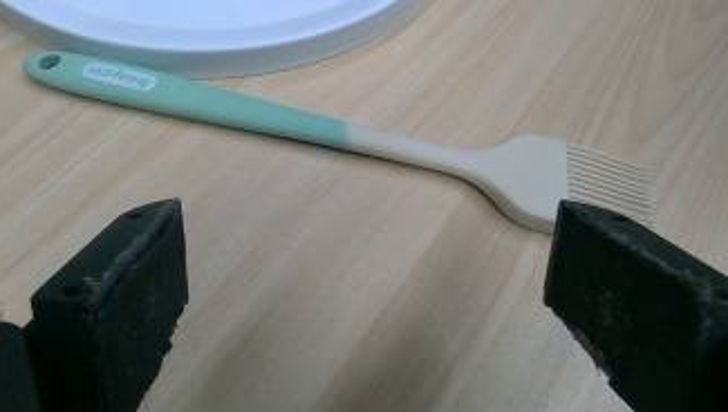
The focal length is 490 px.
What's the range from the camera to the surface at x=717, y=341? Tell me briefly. Around 6.6 cm.
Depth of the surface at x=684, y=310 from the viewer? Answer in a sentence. That's 6.8 cm.
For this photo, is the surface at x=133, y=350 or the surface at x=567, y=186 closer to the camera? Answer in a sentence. Pretty sure it's the surface at x=133, y=350.
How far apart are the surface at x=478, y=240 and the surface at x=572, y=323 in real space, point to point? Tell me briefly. Close to 5.7 cm.
